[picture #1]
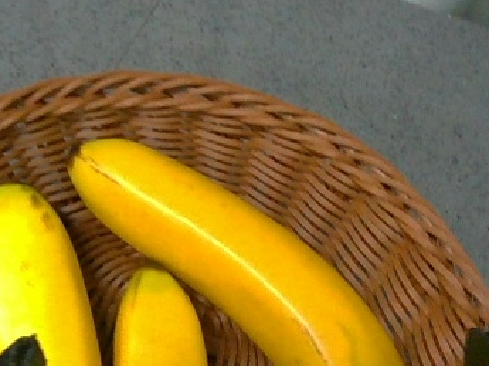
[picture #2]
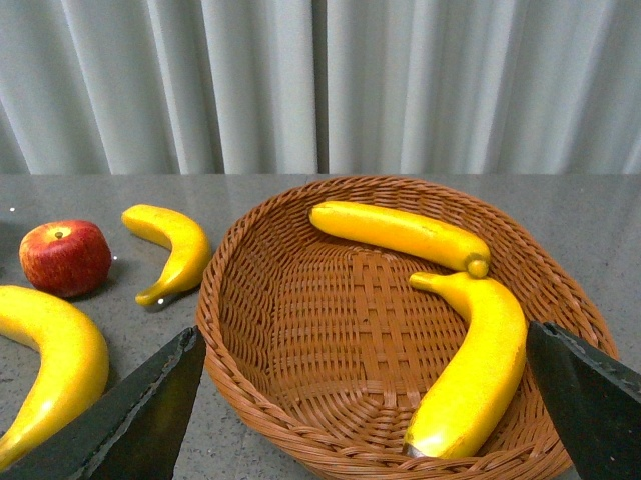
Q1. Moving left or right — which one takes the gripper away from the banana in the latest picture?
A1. left

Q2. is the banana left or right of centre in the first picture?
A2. right

